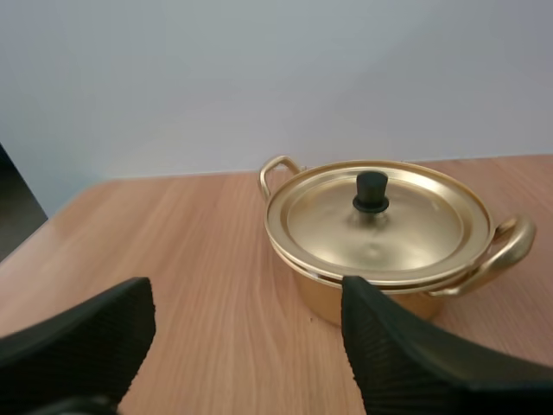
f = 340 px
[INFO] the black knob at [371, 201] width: 20 mm
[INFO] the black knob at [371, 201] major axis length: 31 mm
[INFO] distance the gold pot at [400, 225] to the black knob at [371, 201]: 27 mm
